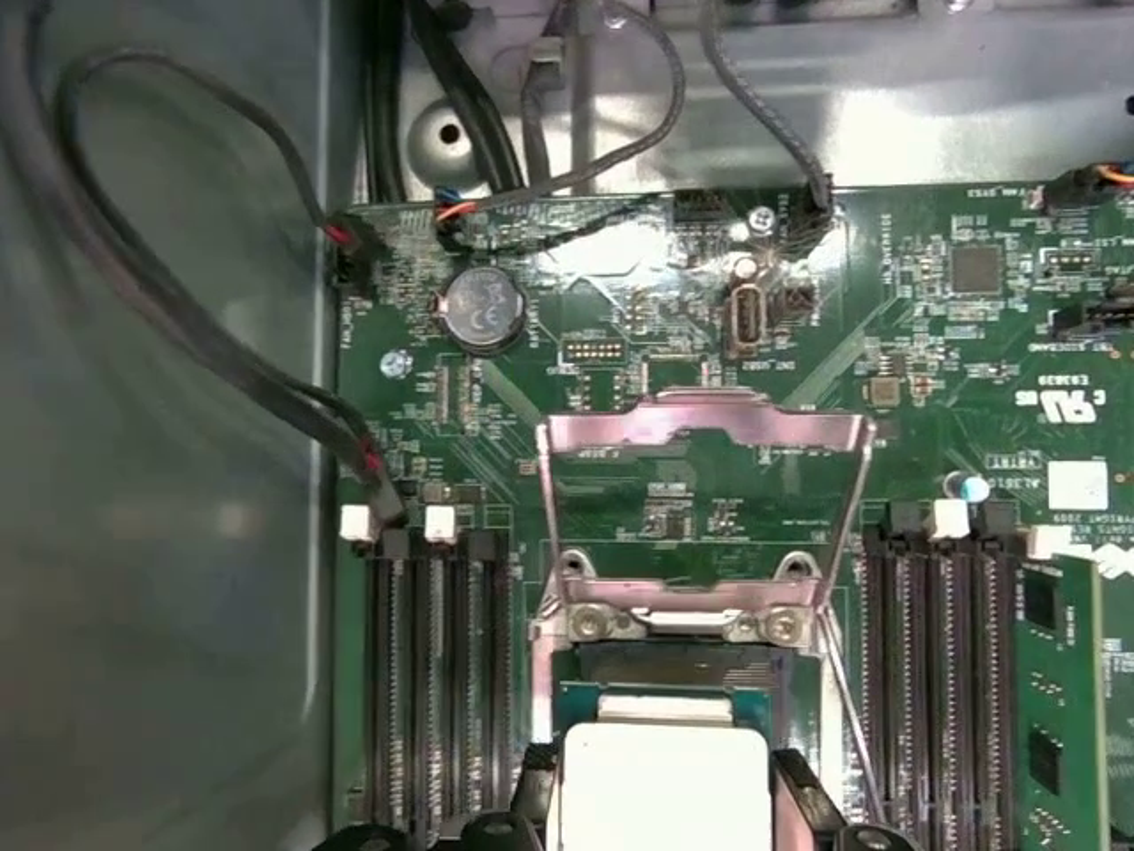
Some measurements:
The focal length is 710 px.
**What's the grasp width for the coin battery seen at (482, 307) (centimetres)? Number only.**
2.3

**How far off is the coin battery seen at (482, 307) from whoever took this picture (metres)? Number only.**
0.178

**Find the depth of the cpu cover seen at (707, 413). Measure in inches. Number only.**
5.0

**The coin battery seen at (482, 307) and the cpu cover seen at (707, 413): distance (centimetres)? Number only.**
7.4

